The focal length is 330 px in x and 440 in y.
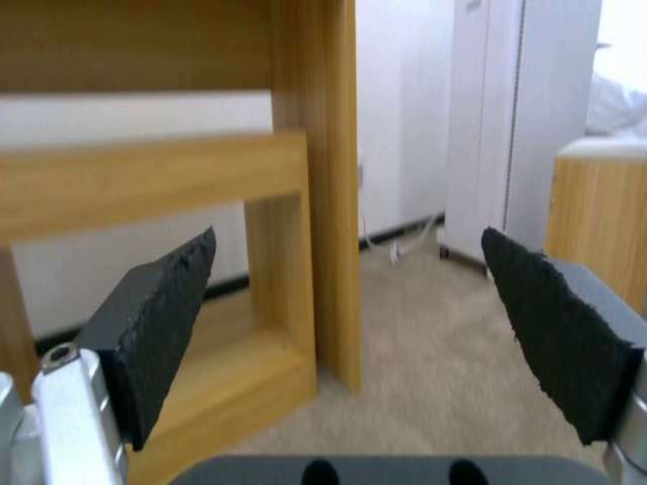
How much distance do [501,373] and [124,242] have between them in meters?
1.20

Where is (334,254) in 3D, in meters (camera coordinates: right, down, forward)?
(0.026, 0.020, 0.770)

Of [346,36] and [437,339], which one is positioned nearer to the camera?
[346,36]

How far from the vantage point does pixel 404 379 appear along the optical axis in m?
0.85

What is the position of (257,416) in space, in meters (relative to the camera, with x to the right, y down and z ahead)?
(-0.146, 0.290, 0.727)

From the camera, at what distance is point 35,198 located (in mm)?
460

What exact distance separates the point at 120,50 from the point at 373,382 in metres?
0.83

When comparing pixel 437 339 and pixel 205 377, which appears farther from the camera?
pixel 437 339

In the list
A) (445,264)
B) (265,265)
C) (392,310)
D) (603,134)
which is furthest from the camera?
(603,134)

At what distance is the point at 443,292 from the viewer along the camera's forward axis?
1.24 m

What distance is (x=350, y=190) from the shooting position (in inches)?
27.71

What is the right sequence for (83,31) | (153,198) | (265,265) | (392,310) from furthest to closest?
(392,310) > (265,265) > (83,31) > (153,198)

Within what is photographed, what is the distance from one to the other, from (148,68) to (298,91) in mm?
345

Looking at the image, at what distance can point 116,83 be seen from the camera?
2.374ft

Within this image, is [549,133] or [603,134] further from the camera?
[603,134]

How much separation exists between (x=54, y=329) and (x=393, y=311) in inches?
43.53

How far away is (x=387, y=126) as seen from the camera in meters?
1.65

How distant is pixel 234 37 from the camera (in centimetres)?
82.9

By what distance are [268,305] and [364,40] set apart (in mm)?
1040

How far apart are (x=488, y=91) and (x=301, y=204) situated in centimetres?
85.5

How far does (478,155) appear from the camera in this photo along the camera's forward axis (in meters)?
1.24

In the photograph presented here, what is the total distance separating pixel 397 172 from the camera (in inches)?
68.44

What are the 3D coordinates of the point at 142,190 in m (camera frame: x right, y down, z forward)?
(-0.294, -0.065, 0.532)
